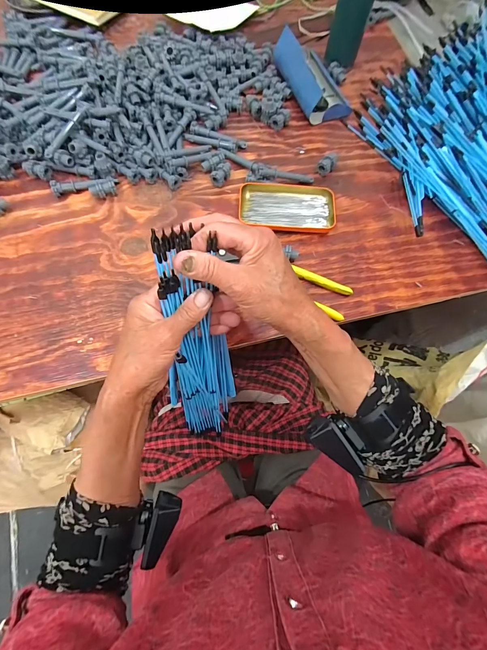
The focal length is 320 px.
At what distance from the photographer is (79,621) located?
241mm

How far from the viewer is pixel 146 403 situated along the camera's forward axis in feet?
1.01

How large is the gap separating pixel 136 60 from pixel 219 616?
30.80 inches

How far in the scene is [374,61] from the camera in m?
0.65

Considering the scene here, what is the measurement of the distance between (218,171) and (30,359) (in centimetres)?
38.0

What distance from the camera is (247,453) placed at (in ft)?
1.78

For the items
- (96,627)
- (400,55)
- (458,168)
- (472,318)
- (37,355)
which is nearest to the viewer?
(96,627)

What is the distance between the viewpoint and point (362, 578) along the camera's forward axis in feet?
0.78

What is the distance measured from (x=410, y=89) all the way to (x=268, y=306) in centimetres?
54.3

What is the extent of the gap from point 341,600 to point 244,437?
352 millimetres

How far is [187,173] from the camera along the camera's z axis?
0.51 meters

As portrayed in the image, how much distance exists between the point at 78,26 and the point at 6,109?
0.27 metres

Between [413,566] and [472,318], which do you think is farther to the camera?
[472,318]

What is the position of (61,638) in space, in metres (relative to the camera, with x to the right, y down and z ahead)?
(-0.131, 0.226, 0.228)

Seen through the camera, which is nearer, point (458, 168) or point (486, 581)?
point (486, 581)

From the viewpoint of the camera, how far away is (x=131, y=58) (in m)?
0.57

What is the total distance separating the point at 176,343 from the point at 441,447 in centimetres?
26.7

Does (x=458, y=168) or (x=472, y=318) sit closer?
(x=458, y=168)

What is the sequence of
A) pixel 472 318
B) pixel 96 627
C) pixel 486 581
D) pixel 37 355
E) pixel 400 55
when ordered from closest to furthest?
pixel 486 581, pixel 96 627, pixel 37 355, pixel 400 55, pixel 472 318

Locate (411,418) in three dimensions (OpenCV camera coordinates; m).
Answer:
(0.159, 0.088, 0.300)

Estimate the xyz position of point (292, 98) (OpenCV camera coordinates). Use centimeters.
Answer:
(9.1, -41.8, 58.4)

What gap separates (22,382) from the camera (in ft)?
1.30

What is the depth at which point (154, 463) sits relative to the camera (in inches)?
21.66
